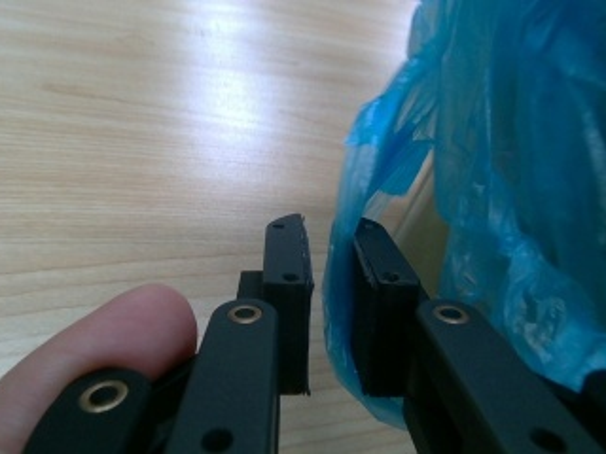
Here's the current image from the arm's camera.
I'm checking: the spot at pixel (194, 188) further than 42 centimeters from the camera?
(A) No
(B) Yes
(A) No
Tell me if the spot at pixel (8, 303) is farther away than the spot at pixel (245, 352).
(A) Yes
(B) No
(A) Yes
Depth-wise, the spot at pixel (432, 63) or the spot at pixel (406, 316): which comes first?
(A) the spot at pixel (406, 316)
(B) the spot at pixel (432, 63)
(A) the spot at pixel (406, 316)
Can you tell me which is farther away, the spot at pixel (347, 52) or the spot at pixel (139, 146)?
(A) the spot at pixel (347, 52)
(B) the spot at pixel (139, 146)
(A) the spot at pixel (347, 52)
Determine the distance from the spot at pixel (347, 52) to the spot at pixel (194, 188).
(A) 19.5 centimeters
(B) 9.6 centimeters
(A) 19.5 centimeters
